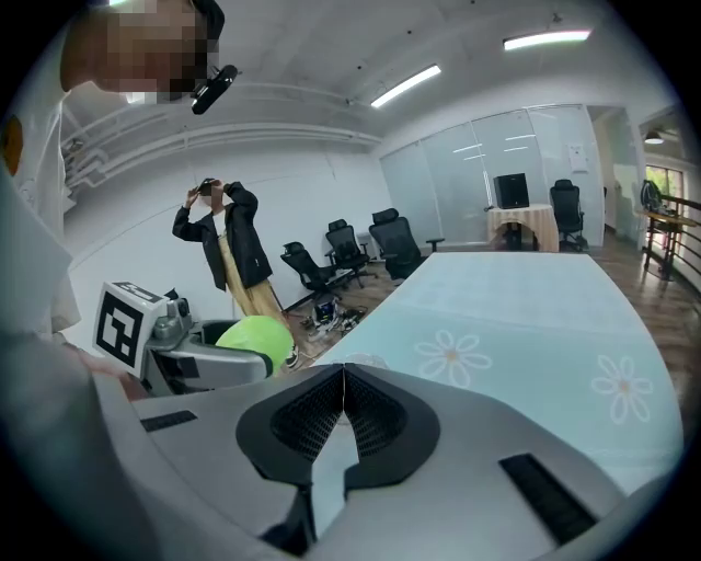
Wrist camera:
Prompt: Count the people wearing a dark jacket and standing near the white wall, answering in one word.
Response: One

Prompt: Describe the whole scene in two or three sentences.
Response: This is an indoor office-like room with white walls, frosted glass panels, ceiling lights and several black office chairs. A table with a light blue floral cover stands in front of the gripper, and another gripper with a black and white marker holds something bright green. One person stands close to the camera on the left, while another in a dark jacket and tan trousers raises both hands to their head.

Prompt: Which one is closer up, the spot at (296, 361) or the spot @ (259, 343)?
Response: the spot @ (259, 343)

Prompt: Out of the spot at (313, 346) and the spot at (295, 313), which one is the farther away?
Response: the spot at (295, 313)

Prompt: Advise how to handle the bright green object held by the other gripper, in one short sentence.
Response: Hold it with light, even pressure so it isn't squashed or dropped.

